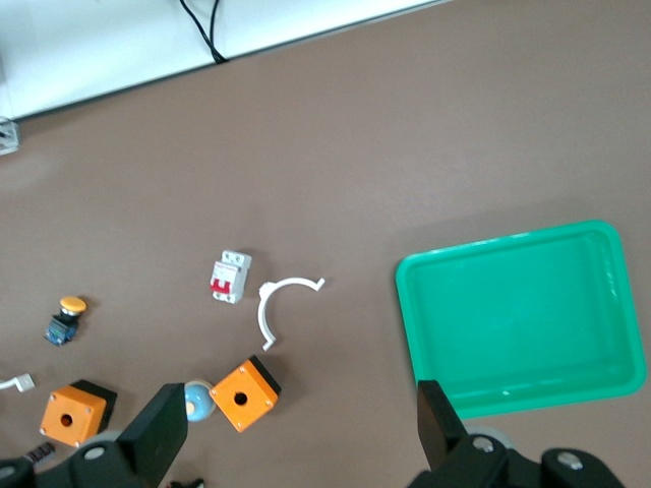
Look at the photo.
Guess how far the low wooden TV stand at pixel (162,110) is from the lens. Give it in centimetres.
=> This image doesn't seem to have a low wooden TV stand in it.
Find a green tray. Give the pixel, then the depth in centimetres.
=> (519,316), 61.3 centimeters
